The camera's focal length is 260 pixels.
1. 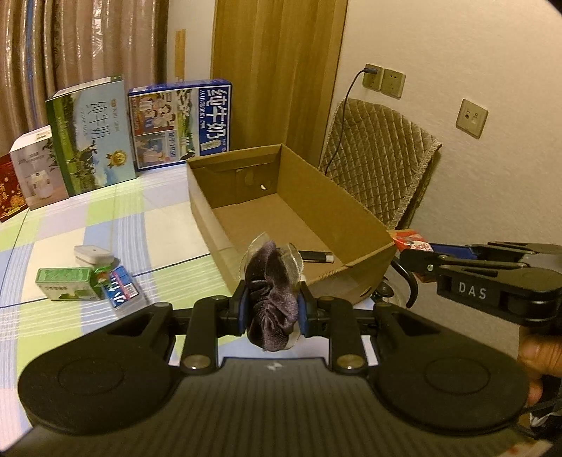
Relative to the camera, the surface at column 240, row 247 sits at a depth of 47.9 cm.
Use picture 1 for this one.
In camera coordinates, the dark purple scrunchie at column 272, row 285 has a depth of 13.2 cm.
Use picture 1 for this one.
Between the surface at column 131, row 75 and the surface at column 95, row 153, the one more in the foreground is the surface at column 95, row 153.
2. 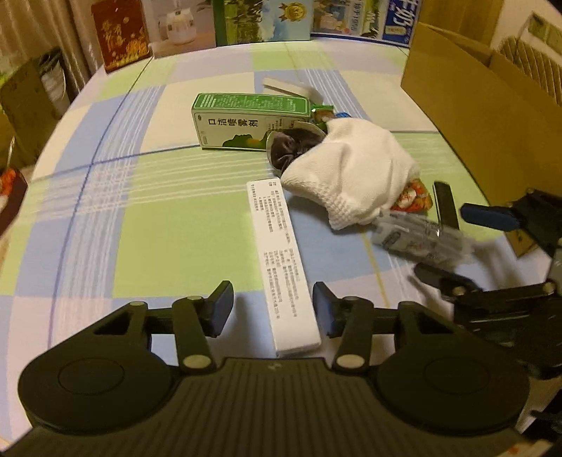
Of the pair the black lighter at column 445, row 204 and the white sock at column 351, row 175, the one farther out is the black lighter.
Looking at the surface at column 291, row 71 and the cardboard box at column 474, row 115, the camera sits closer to the cardboard box at column 474, row 115.
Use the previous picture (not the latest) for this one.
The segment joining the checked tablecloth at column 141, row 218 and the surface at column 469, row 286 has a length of 56.6 cm.
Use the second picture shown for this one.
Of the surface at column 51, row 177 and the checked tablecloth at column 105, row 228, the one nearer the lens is the checked tablecloth at column 105, row 228.
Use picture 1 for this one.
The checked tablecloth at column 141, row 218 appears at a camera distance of 51.5 cm.
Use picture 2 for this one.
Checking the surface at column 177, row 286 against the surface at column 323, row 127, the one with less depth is the surface at column 177, row 286.
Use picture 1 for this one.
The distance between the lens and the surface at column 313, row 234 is 52.5 cm.
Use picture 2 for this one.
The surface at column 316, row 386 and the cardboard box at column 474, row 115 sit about 33.6 cm from each other.
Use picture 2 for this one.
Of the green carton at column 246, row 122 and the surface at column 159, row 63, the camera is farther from the surface at column 159, row 63.
